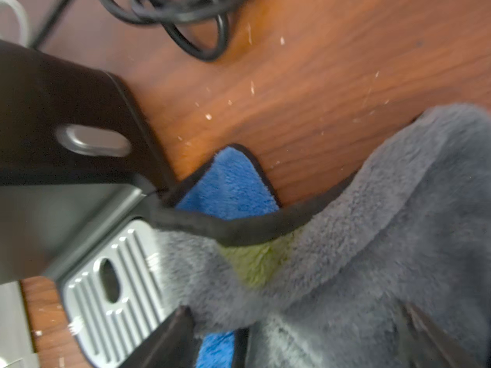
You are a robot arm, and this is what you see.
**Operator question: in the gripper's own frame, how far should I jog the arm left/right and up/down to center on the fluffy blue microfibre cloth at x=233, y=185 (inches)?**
Move 1.1 in to the left and 0.8 in up.

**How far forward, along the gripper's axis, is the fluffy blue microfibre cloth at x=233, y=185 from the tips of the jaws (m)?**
Estimated 0.058 m.

